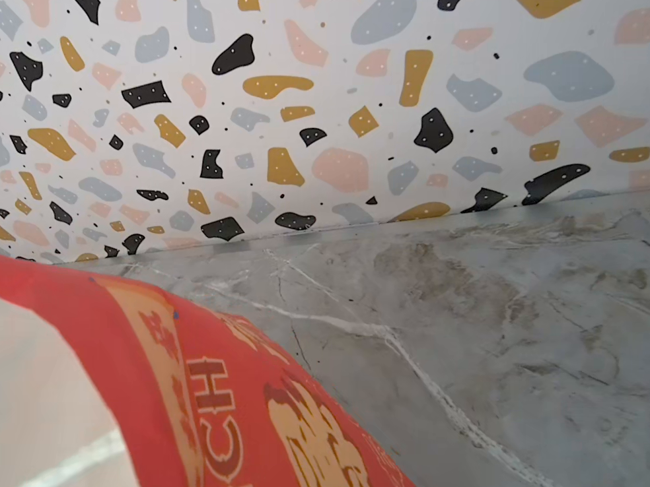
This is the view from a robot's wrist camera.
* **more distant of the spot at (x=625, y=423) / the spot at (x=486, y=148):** spot at (x=486, y=148)
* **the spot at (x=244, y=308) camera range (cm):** 48.6
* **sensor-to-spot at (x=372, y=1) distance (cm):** 39.2
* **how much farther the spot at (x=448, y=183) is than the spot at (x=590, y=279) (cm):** 8.5
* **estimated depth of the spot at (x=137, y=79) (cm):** 44.0
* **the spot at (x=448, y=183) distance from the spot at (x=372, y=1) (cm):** 19.1
